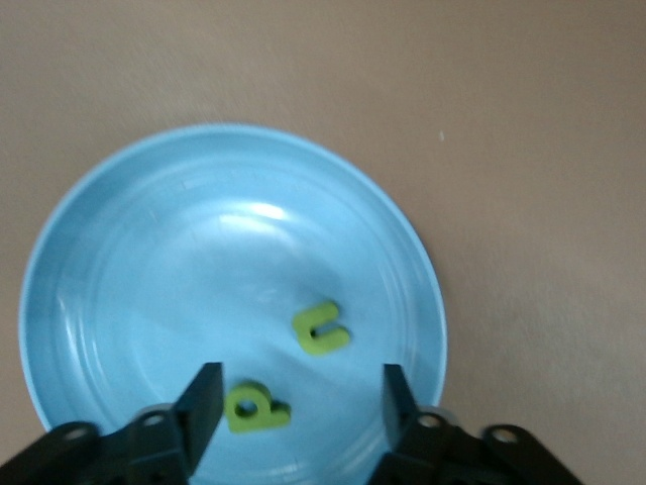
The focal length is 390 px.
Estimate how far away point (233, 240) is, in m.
0.195
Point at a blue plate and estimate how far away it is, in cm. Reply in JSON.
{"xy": [180, 258], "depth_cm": 19.6}
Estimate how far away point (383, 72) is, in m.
0.190
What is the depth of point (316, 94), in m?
0.192
